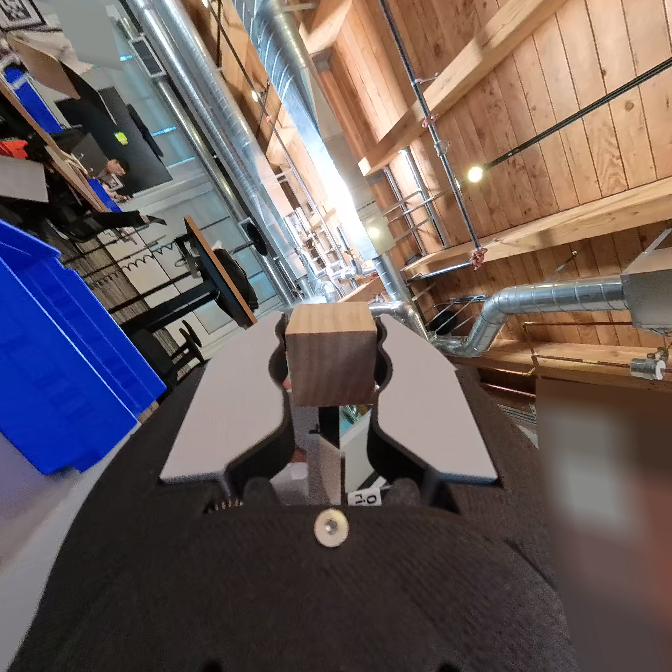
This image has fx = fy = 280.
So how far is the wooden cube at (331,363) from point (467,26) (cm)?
Around 301 centimetres.
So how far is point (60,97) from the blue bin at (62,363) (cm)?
Around 725 centimetres.
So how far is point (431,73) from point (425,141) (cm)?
Around 48 centimetres.
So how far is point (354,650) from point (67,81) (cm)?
Around 294 centimetres.
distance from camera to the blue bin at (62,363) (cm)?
Around 30 centimetres.
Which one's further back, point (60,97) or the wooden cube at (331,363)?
Point (60,97).
